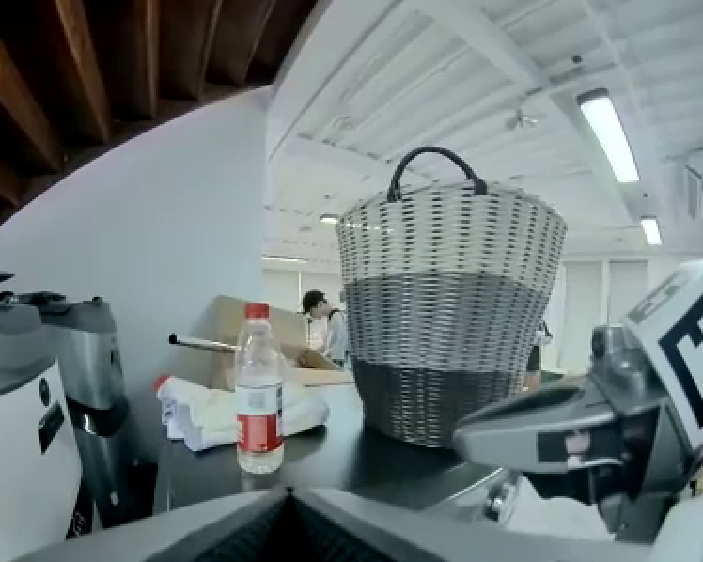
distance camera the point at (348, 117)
88.9 inches
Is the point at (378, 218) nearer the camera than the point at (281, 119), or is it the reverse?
the point at (378, 218)
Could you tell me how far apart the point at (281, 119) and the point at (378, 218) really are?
69.6 inches
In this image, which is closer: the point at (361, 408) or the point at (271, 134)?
the point at (361, 408)
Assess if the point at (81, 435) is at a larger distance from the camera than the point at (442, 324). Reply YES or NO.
YES
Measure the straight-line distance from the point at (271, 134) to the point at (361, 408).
80.9 inches
